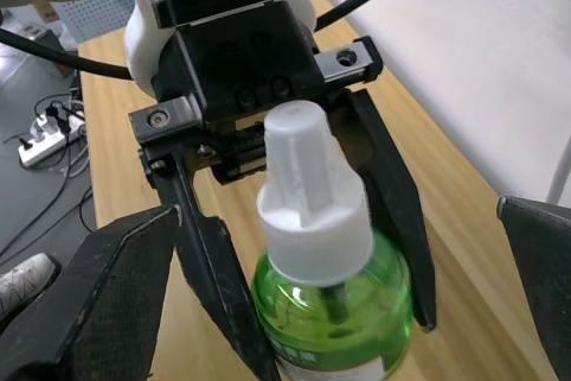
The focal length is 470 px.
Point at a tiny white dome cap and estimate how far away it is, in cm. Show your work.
Location: (310, 199)
Endpoints: (288, 102), (331, 285)
Size in pixels = sqrt((331 - 288)^2 + (285 - 102)^2) = 188 px
Physical size: about 4.2 cm
Depth = focal length * physical size / size in pixels = 470 * 4.2 / 188 = 10.5 cm
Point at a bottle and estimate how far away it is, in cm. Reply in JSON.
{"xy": [332, 279], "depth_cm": 10.6}
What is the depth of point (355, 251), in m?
0.106
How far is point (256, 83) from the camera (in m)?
0.126
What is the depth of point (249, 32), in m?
0.127
